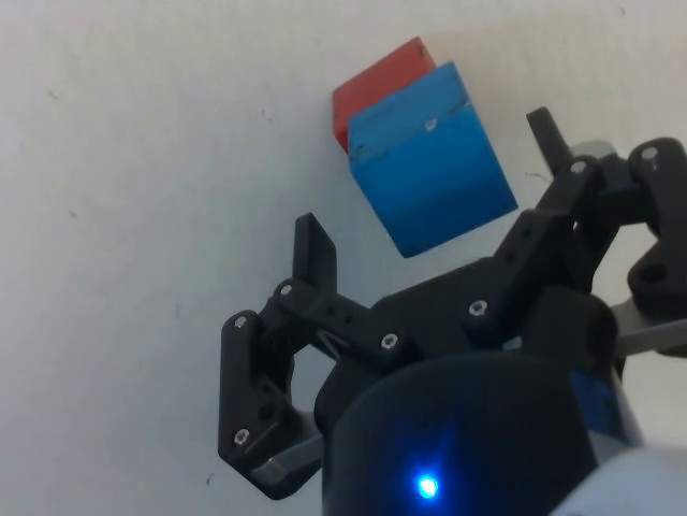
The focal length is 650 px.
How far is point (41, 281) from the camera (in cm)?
39.7
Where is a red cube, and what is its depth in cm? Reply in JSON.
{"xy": [381, 86], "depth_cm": 29.2}
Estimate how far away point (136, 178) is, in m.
0.356
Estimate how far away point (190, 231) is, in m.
0.376
